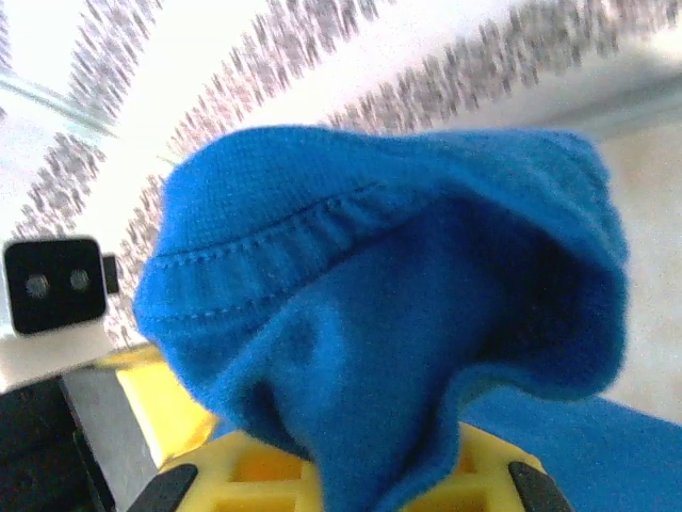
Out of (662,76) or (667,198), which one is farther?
(662,76)

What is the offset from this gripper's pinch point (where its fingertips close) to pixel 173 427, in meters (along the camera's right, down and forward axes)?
(-0.058, 0.021, 0.048)

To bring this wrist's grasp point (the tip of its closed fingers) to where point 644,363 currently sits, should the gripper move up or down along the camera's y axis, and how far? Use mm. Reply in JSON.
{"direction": "down", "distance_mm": 27}

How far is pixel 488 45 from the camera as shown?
333 mm

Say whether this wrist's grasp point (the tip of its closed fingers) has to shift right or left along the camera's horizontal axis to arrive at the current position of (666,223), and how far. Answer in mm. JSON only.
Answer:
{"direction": "right", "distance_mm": 208}

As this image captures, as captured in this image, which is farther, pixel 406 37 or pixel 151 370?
pixel 406 37

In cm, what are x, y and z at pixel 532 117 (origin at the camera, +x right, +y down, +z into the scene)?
(18.0, -13.5, 39.3)

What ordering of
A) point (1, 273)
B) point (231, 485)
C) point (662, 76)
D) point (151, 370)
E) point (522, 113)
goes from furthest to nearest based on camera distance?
point (522, 113), point (662, 76), point (1, 273), point (151, 370), point (231, 485)

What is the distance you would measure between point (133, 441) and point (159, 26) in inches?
16.45

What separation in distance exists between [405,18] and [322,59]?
0.098 meters

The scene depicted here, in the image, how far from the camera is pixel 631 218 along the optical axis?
285 mm

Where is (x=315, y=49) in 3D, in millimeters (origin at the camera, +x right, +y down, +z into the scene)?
(-24, -197, 391)

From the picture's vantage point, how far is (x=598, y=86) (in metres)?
0.337

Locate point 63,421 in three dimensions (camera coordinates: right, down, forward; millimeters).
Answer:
(-108, 63, 162)

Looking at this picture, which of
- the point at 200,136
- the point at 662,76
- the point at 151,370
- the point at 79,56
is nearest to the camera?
the point at 151,370

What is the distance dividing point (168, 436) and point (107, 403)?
29mm

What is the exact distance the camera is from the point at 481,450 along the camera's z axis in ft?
0.219

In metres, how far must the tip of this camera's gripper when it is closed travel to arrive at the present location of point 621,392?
0.239

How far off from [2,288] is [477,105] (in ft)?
1.287

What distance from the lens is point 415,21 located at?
0.331 metres

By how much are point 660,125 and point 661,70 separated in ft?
0.154

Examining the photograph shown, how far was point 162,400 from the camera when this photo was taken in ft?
0.467

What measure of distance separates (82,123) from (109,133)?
38mm

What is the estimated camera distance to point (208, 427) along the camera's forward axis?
0.494 ft

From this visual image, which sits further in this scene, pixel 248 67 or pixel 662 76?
pixel 248 67

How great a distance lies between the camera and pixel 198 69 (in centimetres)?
47.0

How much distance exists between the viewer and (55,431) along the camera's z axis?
16.0 centimetres
